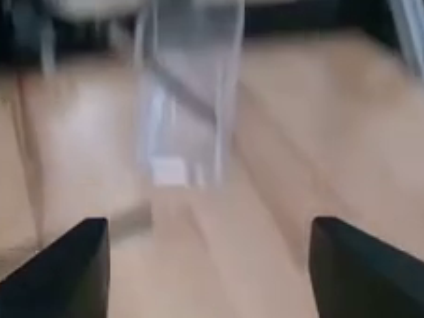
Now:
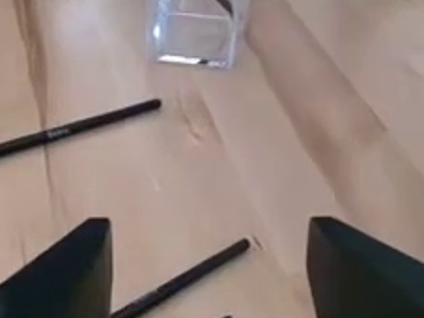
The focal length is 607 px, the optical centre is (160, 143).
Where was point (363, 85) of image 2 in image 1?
[343, 187]
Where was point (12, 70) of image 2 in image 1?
[10, 184]
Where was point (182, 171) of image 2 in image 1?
[172, 278]
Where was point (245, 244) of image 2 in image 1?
out of view
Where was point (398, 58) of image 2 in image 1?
[376, 161]
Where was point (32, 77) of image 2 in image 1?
[29, 191]
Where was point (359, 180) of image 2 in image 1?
hidden
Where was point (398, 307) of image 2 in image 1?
on the gripper
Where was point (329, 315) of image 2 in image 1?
on the gripper
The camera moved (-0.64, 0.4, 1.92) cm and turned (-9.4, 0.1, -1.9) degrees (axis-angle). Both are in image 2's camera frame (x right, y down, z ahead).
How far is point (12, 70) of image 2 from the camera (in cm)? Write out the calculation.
Same point in image 1: (10, 184)
Lens distortion: small
With the camera's turn undone = (10, 184) rotated by (9.4, -0.1, 1.9) degrees = (9, 79)
Disparity in y = 79 − 70 = 9 px, too small to triangulate
Estimated depth ≈ 36.1 cm
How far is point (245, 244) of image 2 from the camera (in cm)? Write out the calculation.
Same point in image 1: out of view, so can't triangulate
Estimated depth ≈ 26.5 cm
